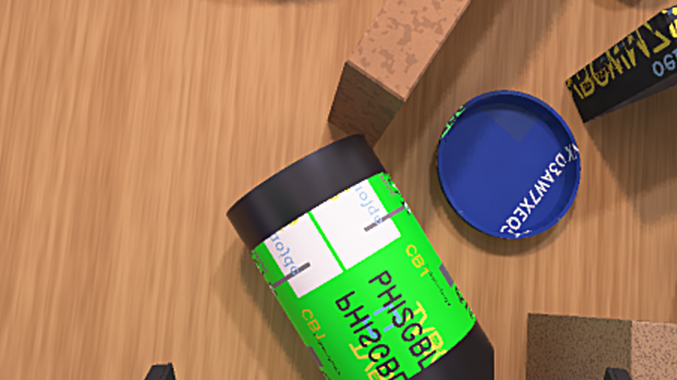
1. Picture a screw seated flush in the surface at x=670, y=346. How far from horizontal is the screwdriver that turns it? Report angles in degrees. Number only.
90
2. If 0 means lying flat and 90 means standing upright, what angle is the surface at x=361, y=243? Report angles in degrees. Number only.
6
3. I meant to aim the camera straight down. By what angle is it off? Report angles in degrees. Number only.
11
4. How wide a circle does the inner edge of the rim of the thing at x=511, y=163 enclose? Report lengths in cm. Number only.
6
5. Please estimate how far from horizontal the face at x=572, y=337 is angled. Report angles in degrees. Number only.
90
